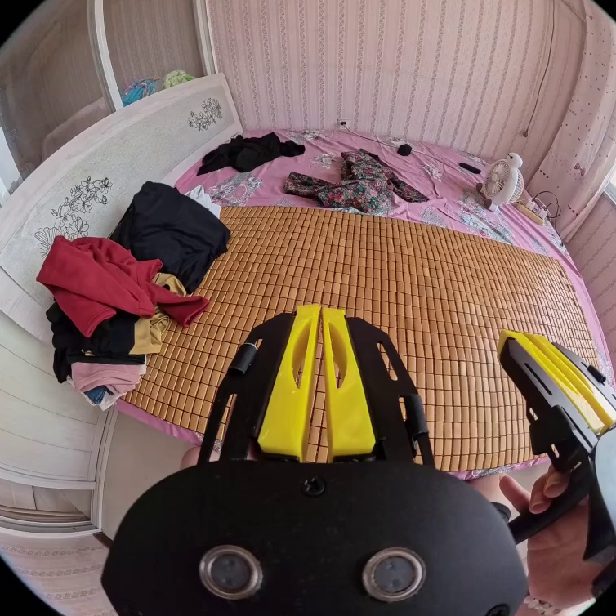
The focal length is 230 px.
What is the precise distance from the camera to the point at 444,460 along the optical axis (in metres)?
0.439

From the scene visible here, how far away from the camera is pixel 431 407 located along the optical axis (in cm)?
51.4

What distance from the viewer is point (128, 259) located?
617 millimetres

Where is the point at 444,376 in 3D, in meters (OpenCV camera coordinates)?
(0.376, 0.190, 0.553)

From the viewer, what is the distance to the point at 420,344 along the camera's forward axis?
610mm

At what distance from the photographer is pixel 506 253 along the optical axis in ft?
2.595

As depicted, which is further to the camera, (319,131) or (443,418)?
(319,131)

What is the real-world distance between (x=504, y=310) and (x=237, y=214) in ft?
3.804

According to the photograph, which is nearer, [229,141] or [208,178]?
[208,178]

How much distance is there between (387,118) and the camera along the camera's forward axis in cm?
143.0

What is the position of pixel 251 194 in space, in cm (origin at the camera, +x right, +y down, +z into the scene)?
(-29.4, -57.6, 107.5)

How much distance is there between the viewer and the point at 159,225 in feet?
2.259

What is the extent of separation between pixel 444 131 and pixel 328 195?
1501 millimetres

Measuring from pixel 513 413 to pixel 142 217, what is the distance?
1344 mm

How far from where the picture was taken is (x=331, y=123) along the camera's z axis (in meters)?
1.574

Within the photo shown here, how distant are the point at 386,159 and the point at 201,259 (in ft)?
4.135

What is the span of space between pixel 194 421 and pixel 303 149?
159.0cm

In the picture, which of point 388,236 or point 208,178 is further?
point 208,178

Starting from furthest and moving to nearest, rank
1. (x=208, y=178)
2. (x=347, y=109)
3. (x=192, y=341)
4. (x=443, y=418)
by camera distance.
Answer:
1. (x=347, y=109)
2. (x=208, y=178)
3. (x=192, y=341)
4. (x=443, y=418)

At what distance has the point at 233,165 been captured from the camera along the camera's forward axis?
1248 mm

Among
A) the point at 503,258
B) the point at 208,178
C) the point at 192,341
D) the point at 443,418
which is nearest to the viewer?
the point at 443,418

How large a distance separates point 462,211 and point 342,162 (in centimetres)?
75.6

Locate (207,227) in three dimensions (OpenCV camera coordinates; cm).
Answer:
(-38.8, -30.4, 80.7)
